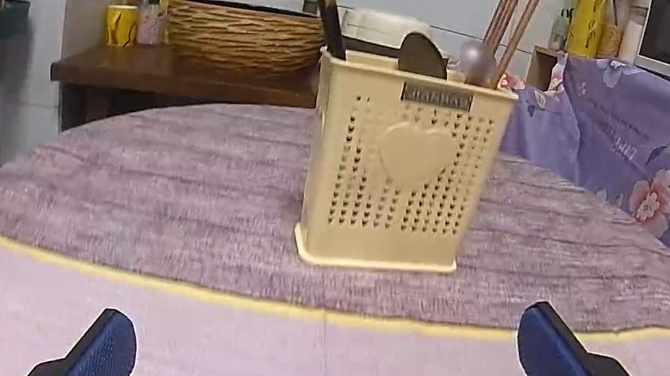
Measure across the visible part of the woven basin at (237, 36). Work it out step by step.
Physical span: about 13.4 cm
Edge pixels: (240, 70), (249, 5)
Span in pixels = sqrt((249 - 240)^2 + (70 - 5)^2) = 66 px
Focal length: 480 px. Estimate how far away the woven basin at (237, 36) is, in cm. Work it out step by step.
Depth = focal length * physical span / span in pixels = 480 * 13.4 / 66 = 97.5 cm
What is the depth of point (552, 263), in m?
0.428
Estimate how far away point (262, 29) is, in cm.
91.5
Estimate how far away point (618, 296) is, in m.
0.380
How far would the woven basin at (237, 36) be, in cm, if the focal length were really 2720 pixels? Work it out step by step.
Depth = focal length * physical span / span in pixels = 2720 * 13.4 / 66 = 552.2 cm
